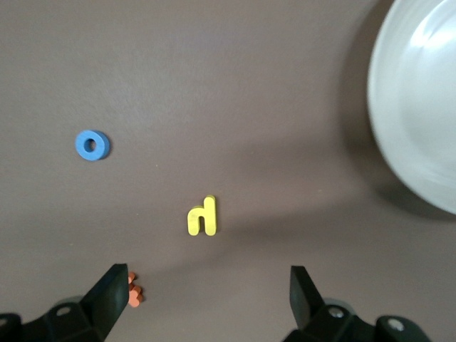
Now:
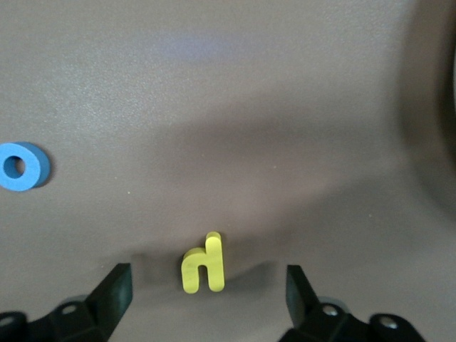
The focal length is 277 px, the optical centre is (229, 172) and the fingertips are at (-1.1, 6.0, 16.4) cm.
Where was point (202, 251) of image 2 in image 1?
[201, 207]
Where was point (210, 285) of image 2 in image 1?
[206, 230]
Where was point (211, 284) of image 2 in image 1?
[207, 230]
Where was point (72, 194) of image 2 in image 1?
[121, 165]
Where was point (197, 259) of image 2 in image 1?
[198, 212]
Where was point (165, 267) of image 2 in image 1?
[177, 216]
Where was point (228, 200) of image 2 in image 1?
[220, 174]
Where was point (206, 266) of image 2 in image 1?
[204, 217]
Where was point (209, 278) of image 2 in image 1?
[205, 225]
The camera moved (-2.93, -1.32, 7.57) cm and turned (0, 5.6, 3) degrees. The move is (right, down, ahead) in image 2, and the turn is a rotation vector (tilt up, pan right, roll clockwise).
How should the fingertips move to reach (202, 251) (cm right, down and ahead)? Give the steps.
Same point in image 1: (201, 207)
Lens distortion: small
Without the rotation = (201, 207) rotated by (0, -5.6, -3) degrees = (175, 210)
Parallax in y = 210 − 251 = -41 px
Pixels from centre = 210 − 172 = 38 px
Depth = (focal length × move down − pixels from centre × move ahead) / parallax = (277 × (-1.32) − 38 × 7.57) / (-41) = (-365.64 − 287.66) / (-41) = -653.3 / (-41) = 15.9 cm
Right of the camera = (x − centre x) × depth / focal length = (202 − 229) × 15.9 / 277 = -1.5 cm
Down from the camera = (y − centre y) × depth / focal length = (251 − 172) × 15.9 / 277 = 4.5 cm
Offset = (right, down, depth) − fingertips = (-1.5, 4.5, 15.9) − (-1.1, 6.0, 16.4) = (-0.4, -1.5, -0.5) cm
Between the fingers? maybe
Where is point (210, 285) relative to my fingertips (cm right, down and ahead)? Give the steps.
Same point in image 1: (206, 230)
Lens distortion: small
Without the rotation = (206, 230) rotated by (0, -5.6, -3) degrees = (182, 233)
Parallax in y = 233 − 285 = -52 px
Pixels from centre = 233 − 172 = 61 px
Depth = (focal length × move down − pixels from centre × move ahead) / parallax = (277 × (-1.32) − 61 × 7.57) / (-52) = (-365.64 − 461.77) / (-52) = -827.41 / (-52) = 15.9 cm
Right of the camera = (x − centre x) × depth / focal length = (210 − 229) × 15.9 / 277 = -1.1 cm
Down from the camera = (y − centre y) × depth / focal length = (285 − 172) × 15.9 / 277 = 6.5 cm
Offset = (right, down, depth) − fingertips = (-1.1, 6.5, 15.9) − (-1.1, 6.0, 16.4) = (0.0, 0.5, -0.5) cm
Between the fingers? yes
